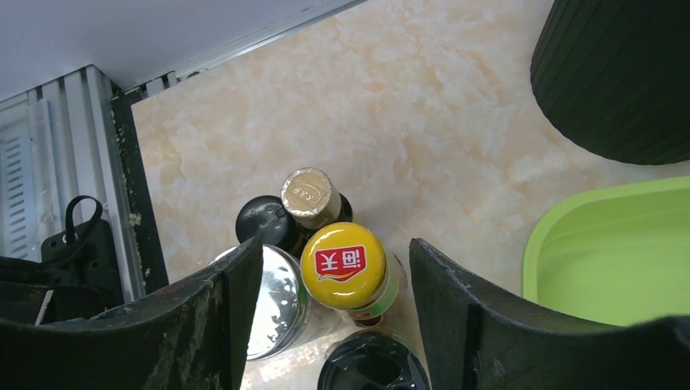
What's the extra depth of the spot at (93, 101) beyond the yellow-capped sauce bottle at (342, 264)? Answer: Around 0.293 m
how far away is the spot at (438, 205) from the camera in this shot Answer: Around 0.326 m
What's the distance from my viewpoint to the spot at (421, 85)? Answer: Around 0.367 m
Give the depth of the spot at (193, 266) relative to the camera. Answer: Around 0.341 m
